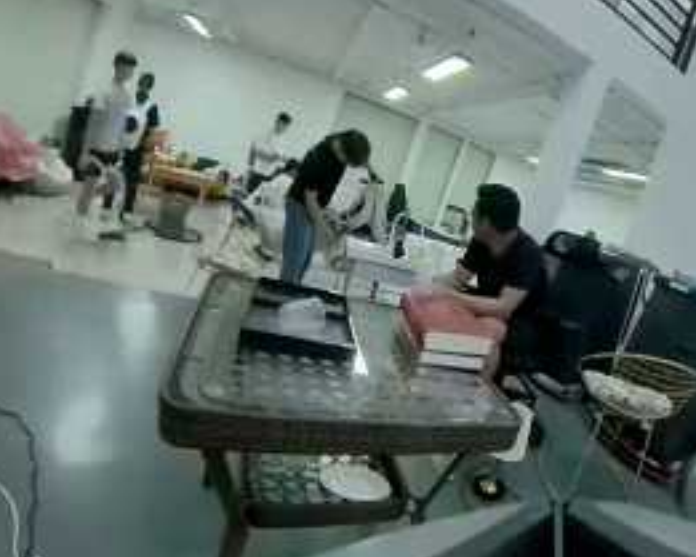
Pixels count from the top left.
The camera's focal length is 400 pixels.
Input: What depth would a depth sensor at the camera report for the table located at (x=326, y=398)? I need it in feet.
Output: 2.3 ft
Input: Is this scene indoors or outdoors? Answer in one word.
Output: Indoors
Input: Find the distance between the surface at (x=361, y=243) and the camera. I need it in feet.
Output: 9.7 ft
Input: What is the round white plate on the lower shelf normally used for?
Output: It is normally used for serving or holding food.
Input: What is the distance between the camera and the surface at (x=628, y=414)? I need it in feet.
Output: 3.9 ft
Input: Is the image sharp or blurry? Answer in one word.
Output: Blurry
